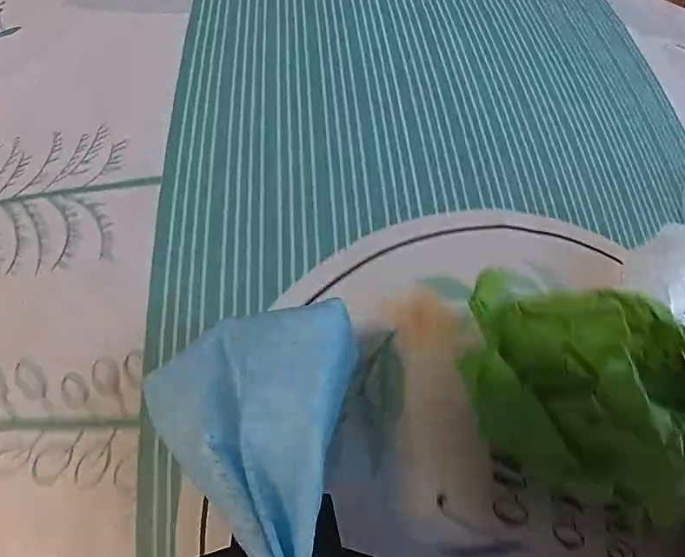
1. distance camera the spot at pixel (75, 177)
Roughly is fine. Use a full sentence.
The spot at pixel (75, 177) is at a depth of 7 in.
2. dist the spot at pixel (383, 515) to the spot at pixel (527, 4)? Roughly is fine. Use a full sentence.
A straight line from the spot at pixel (383, 515) to the spot at pixel (527, 4) would be 10 in long.
3. distance camera the spot at pixel (546, 117)
Roughly is fine. Use a full sentence.
In this image, the depth of the spot at pixel (546, 117) is roughly 8 in.
